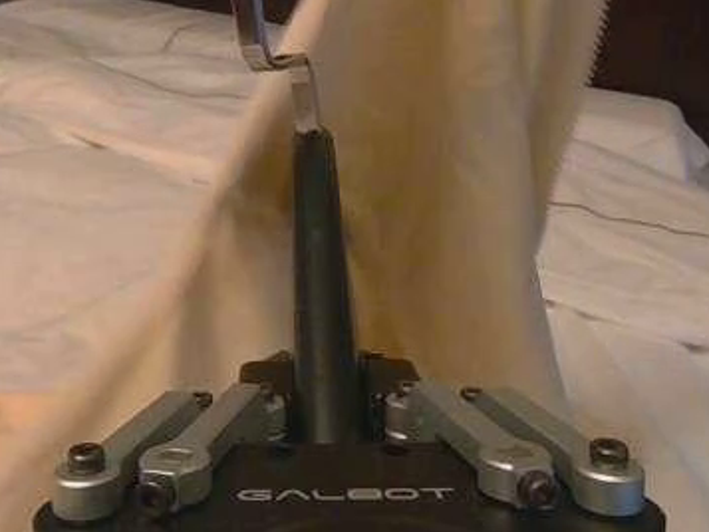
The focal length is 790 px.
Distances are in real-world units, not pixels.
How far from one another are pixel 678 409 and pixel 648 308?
14.5 centimetres

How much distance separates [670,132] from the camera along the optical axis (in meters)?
1.386

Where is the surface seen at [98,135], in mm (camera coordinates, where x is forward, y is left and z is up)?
(975, 331, 168)

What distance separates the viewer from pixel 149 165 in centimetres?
91.4

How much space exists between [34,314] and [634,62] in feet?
4.900

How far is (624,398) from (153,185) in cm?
52.1

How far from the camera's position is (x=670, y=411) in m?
0.602

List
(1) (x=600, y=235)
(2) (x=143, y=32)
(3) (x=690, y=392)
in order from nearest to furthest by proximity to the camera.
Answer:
(3) (x=690, y=392), (1) (x=600, y=235), (2) (x=143, y=32)

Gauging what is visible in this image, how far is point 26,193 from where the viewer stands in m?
0.769

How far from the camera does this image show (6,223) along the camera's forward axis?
0.700 meters

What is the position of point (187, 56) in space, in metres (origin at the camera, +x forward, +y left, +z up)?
(1.250, 0.275, 0.346)

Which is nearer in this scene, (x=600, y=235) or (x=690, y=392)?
(x=690, y=392)

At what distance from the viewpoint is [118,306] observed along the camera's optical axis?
606mm

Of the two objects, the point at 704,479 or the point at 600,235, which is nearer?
the point at 704,479

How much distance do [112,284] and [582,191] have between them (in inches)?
22.83

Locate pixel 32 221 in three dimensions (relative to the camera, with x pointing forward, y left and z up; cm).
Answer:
(71.2, 30.3, 4.2)

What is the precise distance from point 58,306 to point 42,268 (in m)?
0.065

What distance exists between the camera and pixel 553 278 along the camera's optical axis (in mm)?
765

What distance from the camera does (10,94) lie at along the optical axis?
1.050 m

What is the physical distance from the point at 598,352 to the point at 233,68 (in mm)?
776

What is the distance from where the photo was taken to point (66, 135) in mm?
985

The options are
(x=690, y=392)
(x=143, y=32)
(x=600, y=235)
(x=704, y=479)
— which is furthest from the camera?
(x=143, y=32)
